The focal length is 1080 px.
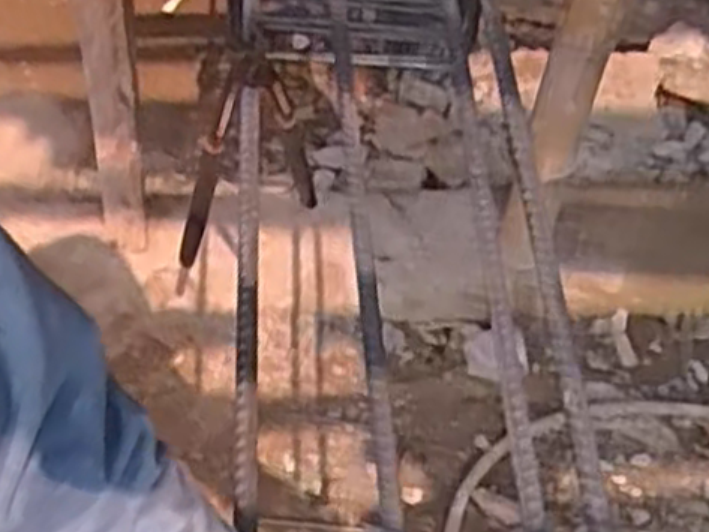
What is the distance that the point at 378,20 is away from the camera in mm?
1056

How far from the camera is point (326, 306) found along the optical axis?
1712 mm

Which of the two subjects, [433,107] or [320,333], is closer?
[320,333]

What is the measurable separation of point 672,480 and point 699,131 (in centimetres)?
70.8

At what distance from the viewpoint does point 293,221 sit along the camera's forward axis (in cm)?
176.3

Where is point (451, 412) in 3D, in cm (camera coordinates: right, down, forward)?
(14.2, 21.9, 163.2)

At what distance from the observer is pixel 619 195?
186.8 centimetres

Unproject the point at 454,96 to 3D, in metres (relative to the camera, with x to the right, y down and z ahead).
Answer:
(0.174, -0.299, 1.940)

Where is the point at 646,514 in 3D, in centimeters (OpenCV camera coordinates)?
(40.3, 34.6, 155.2)

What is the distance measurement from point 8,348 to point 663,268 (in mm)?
1536

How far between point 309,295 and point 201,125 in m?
0.419

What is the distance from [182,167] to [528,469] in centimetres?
138.8

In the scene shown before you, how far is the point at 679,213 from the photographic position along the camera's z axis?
1.829 metres

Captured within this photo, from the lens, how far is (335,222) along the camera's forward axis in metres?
1.796

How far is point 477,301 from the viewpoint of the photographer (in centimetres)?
171.8

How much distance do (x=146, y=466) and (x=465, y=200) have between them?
58.24 inches

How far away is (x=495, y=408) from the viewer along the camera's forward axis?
1.624 meters

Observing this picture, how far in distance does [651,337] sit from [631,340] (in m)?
0.035

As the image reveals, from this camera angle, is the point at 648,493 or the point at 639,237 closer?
the point at 648,493

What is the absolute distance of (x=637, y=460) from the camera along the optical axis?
160.5 cm
